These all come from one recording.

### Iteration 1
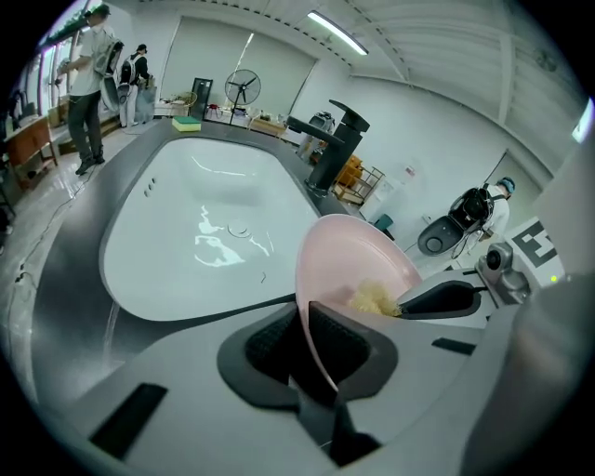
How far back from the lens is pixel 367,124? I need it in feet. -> 0.7 ft.
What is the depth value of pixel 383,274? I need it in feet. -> 0.6 ft.

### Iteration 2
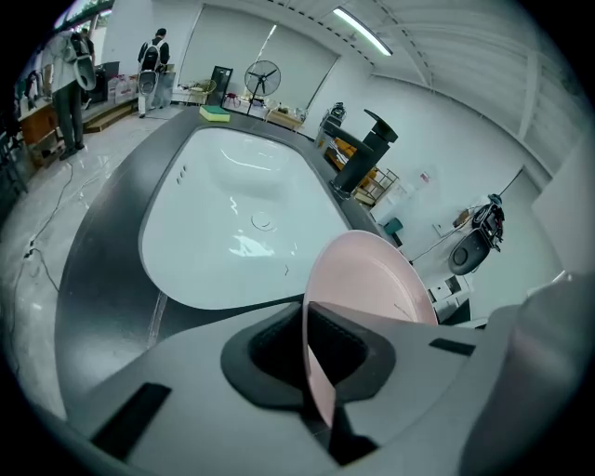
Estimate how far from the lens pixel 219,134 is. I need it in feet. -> 1.0 ft.
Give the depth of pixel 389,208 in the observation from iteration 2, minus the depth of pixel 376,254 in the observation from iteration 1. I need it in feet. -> 6.1 ft.
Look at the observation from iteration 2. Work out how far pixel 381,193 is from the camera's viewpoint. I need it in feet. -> 8.2 ft.
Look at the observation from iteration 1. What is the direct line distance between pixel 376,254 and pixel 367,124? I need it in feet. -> 0.8 ft.
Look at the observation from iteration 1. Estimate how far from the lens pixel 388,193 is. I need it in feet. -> 6.4 ft.
